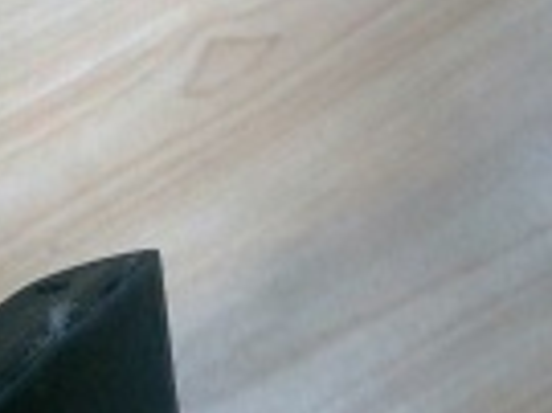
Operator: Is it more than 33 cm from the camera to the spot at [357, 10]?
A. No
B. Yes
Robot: A
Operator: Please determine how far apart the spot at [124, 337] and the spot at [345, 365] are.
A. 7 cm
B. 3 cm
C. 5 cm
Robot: A
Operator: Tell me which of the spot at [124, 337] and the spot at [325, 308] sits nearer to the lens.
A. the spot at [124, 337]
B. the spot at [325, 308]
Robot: A
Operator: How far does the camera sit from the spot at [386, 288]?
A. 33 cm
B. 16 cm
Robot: B
